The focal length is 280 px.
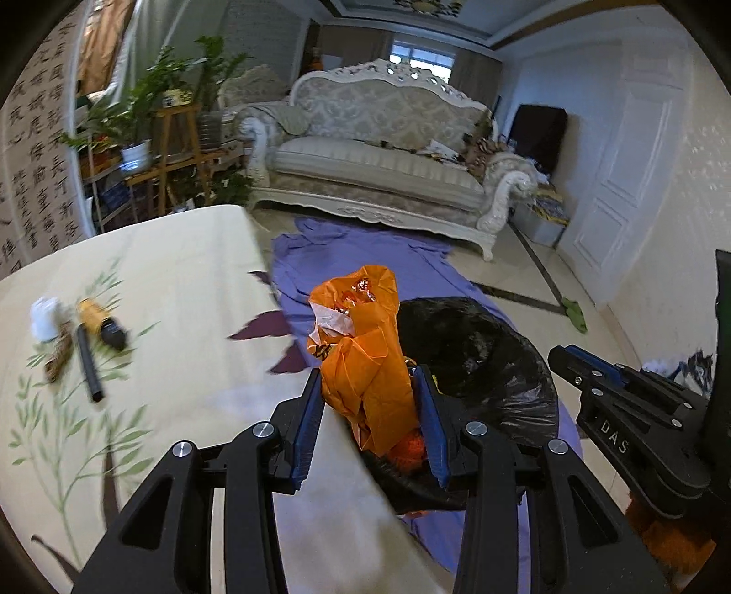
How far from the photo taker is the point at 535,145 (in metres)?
2.44

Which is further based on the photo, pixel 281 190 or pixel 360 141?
pixel 360 141

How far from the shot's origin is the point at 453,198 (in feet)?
4.77

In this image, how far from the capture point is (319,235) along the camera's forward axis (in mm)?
1513

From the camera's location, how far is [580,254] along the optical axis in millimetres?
1872

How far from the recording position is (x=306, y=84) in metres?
1.65

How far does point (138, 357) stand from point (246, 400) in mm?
99

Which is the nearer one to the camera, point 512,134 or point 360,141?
point 360,141

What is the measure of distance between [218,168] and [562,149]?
341.6 cm

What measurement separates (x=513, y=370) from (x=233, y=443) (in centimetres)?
37.7

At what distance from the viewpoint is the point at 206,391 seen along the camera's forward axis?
153 millimetres

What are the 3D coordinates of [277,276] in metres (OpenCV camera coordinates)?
(-0.412, -0.139, 1.206)

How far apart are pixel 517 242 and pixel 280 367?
2389 millimetres

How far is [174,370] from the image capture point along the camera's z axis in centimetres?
15.8

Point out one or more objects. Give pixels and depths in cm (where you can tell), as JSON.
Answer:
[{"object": "black pen", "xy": [89, 363]}, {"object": "black bag", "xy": [480, 352], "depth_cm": 38.2}, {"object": "crumpled orange plastic bag", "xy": [361, 347], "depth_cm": 10.9}, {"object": "yellow-black tube", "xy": [101, 321]}, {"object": "brown wrapper", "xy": [59, 356]}, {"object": "white wad", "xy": [45, 317]}]

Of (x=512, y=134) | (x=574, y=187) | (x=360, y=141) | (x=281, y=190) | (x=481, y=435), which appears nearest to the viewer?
(x=481, y=435)

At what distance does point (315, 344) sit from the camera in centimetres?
13.0

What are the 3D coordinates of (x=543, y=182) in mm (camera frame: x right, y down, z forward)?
(1748, -1255, 2211)
